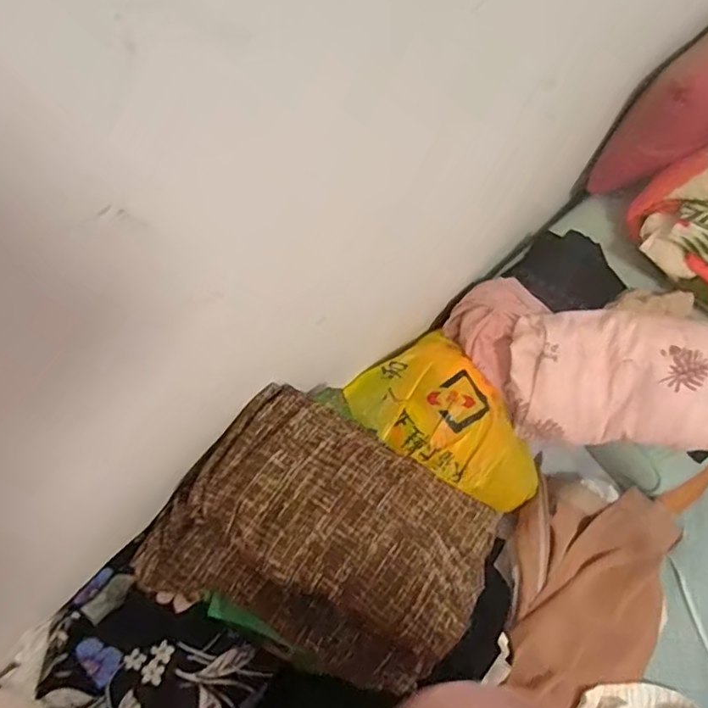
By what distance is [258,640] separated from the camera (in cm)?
47.5

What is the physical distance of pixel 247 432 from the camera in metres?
0.482

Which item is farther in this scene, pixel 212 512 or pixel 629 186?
pixel 629 186

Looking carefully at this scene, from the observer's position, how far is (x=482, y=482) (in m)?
0.685

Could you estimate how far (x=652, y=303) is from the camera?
725 mm

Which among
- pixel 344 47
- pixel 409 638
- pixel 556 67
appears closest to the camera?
pixel 409 638

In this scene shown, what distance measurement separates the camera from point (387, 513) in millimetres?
441

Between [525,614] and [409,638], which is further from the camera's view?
[525,614]

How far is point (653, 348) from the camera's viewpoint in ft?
2.226

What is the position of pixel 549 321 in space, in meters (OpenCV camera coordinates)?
(0.239, -0.037, 0.698)

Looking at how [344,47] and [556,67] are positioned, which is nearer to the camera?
[344,47]

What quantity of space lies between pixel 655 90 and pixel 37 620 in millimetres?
880

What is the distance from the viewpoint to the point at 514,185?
0.733m

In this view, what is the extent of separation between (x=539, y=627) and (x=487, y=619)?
16.2 centimetres

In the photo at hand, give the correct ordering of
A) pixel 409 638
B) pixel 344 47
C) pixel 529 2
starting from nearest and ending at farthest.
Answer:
1. pixel 409 638
2. pixel 344 47
3. pixel 529 2

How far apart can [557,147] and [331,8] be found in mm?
360

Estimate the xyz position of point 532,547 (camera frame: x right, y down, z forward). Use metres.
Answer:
(0.234, 0.253, 0.729)

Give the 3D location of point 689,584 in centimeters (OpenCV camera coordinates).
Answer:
(46.8, 32.1, 76.5)

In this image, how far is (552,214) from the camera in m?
0.848

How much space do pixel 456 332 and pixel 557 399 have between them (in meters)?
0.151

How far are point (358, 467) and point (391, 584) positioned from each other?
0.094m

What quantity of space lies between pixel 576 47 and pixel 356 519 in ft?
1.829

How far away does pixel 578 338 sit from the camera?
688 mm
